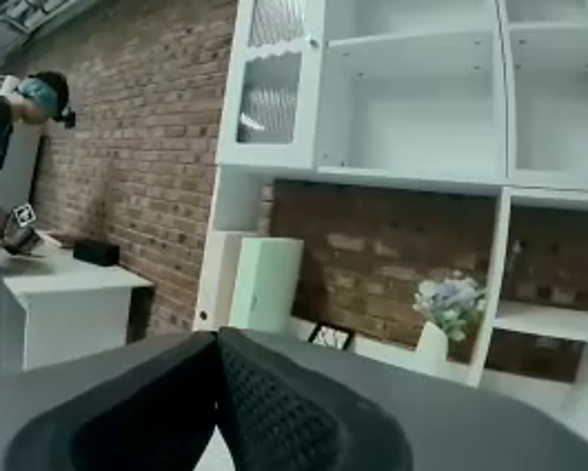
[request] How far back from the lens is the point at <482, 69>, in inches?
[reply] 30.7
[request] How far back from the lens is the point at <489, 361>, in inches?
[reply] 34.7
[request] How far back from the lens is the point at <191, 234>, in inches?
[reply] 53.5
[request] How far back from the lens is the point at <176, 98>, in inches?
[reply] 55.5
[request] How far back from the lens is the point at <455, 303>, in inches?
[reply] 27.7
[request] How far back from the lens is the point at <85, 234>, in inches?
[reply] 68.6
